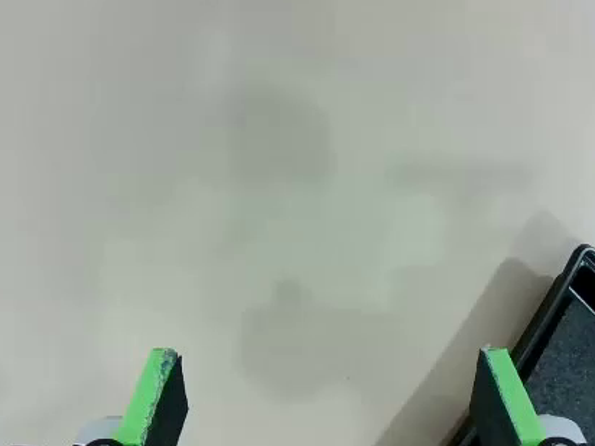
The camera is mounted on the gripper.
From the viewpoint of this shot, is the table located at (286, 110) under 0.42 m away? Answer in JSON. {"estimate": true}
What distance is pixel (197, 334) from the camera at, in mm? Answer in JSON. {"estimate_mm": 243}
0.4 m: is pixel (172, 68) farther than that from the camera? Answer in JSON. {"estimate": false}
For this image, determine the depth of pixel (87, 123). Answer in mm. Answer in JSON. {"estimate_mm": 248}
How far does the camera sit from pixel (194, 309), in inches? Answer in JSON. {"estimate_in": 10}
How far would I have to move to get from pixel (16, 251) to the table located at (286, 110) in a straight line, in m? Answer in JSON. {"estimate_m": 0.16}
